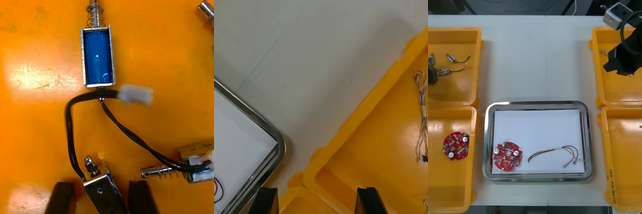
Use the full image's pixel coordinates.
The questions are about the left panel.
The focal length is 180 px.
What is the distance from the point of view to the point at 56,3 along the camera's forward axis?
0.10m

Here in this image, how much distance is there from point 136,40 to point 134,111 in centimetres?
4.0

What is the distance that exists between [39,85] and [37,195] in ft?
0.22

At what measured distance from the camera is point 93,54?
0.09 m

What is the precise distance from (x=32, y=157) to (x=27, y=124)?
20 millimetres

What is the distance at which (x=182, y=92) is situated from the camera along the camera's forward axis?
10.1cm

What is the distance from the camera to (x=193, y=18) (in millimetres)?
97

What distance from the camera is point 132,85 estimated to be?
0.10 m

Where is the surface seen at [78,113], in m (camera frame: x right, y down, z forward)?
(-0.016, 0.003, 0.101)

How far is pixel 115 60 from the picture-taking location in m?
0.10

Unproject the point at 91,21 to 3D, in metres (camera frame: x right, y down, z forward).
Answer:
(-0.008, -0.045, 0.091)

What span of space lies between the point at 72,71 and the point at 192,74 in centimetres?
6.8

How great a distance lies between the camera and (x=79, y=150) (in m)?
0.10

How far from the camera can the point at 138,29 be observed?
9.7cm

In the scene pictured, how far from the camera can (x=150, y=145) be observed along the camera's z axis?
4.08 inches

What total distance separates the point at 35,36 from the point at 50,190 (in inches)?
3.58

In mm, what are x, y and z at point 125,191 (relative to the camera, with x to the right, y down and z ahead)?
(11, 51, 106)

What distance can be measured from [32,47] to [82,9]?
3.5 centimetres
